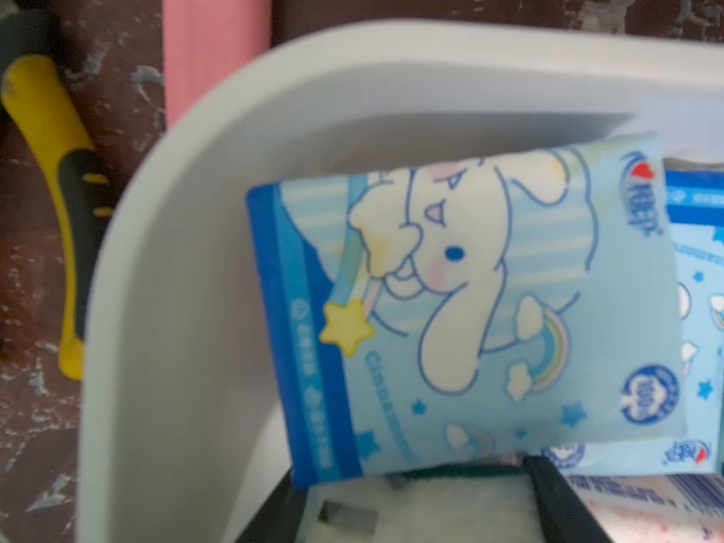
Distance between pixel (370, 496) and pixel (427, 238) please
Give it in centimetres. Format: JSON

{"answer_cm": 5.0}

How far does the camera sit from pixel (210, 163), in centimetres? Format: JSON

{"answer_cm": 6.6}

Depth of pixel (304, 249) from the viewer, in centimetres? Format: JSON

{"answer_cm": 6.9}

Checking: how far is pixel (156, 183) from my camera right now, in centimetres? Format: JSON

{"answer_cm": 6.5}

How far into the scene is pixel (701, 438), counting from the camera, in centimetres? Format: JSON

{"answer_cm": 9.2}

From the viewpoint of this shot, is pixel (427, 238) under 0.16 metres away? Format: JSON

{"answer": true}

